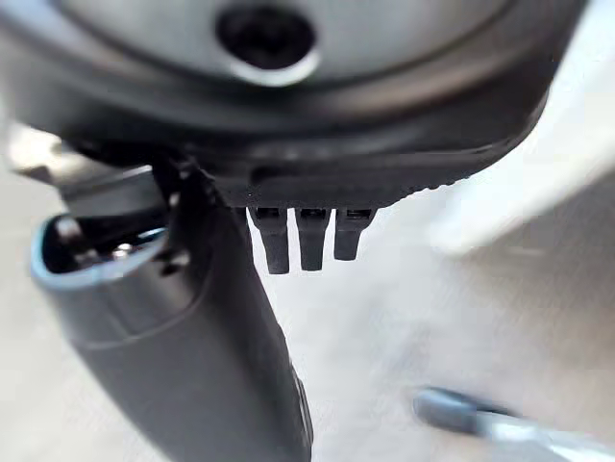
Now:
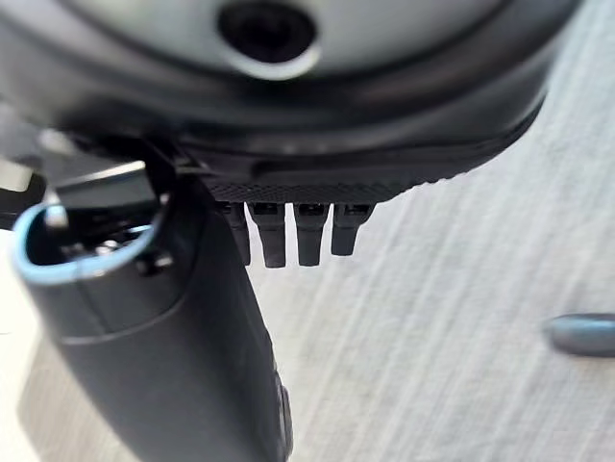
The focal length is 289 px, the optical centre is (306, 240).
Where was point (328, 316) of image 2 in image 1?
hidden
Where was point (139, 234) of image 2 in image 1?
moved
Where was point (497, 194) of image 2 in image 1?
hidden
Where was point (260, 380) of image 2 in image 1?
on the gripper
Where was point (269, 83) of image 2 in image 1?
moved
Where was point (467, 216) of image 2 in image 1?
hidden
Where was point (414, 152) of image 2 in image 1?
on the gripper
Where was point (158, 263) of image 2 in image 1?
moved
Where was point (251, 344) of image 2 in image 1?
on the gripper
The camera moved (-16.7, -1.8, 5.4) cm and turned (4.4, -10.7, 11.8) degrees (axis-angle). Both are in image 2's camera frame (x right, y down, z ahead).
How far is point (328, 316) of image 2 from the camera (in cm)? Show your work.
Same point in image 1: hidden, so can't triangulate
Depth by eye: about 58.8 cm
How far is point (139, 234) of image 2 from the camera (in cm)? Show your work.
Same point in image 1: it moved, so can't triangulate
Depth by eye: about 5.9 cm
